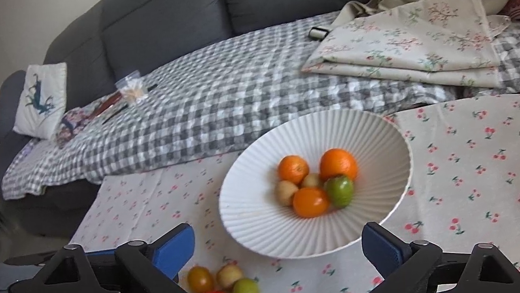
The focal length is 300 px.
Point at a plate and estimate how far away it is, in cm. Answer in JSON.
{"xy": [270, 229], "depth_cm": 29.8}
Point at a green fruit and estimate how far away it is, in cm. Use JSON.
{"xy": [338, 188], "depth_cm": 28.5}
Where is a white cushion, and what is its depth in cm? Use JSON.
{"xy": [42, 100], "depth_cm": 105.7}
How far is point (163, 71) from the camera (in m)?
0.890
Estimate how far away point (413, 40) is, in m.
0.433
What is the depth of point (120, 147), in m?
0.559
